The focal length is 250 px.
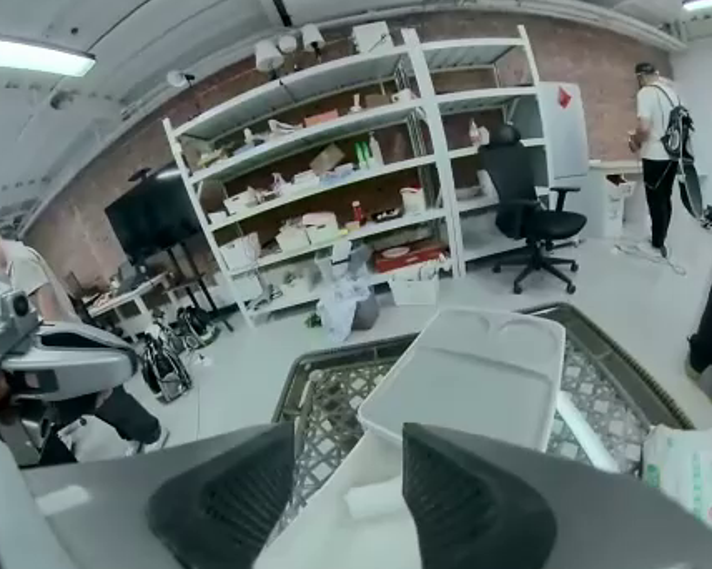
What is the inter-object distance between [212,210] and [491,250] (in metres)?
2.683

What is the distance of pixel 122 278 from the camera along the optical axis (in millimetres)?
2334

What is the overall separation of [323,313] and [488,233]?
1843mm

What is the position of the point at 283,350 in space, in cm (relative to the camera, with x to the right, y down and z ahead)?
(-54.6, 49.4, 180.1)

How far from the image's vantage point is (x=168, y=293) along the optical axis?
2.616 metres

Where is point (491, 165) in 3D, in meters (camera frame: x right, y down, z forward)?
(0.952, -0.846, 1.576)

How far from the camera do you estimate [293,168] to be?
222.2cm

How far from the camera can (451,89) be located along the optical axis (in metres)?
1.992

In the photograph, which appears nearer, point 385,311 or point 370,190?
point 385,311

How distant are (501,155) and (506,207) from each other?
41.5cm

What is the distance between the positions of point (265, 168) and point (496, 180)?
1983 mm

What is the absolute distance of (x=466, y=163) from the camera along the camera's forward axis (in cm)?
218.7

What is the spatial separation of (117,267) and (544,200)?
4921 mm

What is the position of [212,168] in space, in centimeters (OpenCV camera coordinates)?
(-111.2, -92.1, 171.3)

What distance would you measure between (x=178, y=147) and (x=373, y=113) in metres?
1.517

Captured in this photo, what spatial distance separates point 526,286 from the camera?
1.668 meters

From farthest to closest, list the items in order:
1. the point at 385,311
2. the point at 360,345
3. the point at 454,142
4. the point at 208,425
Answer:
1. the point at 454,142
2. the point at 385,311
3. the point at 208,425
4. the point at 360,345

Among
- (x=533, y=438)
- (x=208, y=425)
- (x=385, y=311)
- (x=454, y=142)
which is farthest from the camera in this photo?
(x=454, y=142)

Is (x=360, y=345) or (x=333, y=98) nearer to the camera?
(x=360, y=345)

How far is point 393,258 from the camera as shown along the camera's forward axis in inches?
83.97

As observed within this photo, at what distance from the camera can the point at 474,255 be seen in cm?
205.8

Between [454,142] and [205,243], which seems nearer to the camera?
[454,142]

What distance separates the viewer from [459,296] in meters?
1.817
